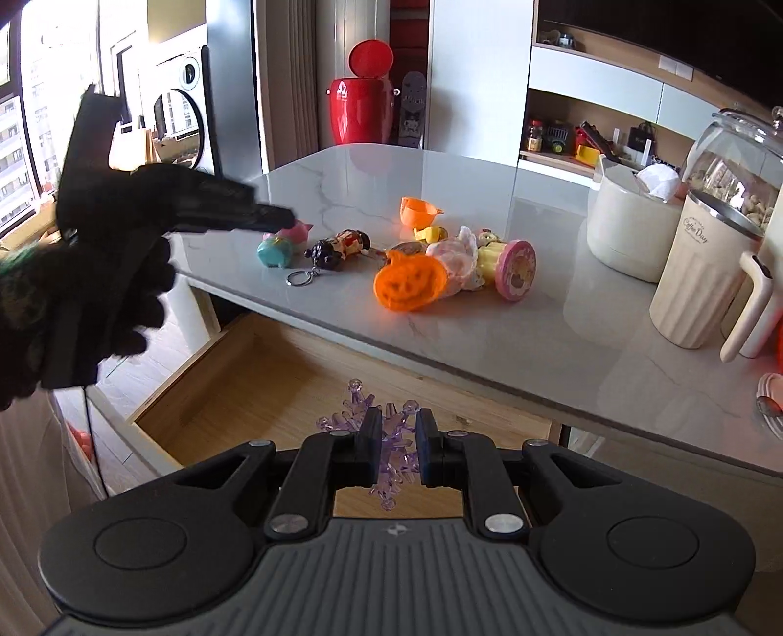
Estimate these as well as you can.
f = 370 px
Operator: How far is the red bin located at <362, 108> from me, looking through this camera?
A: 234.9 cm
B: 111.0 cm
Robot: B
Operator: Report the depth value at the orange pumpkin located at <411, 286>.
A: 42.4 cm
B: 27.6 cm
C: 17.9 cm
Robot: B
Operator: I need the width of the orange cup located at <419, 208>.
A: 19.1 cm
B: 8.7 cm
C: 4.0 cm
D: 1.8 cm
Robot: C
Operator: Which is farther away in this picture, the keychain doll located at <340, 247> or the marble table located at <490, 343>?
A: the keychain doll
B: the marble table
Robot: A
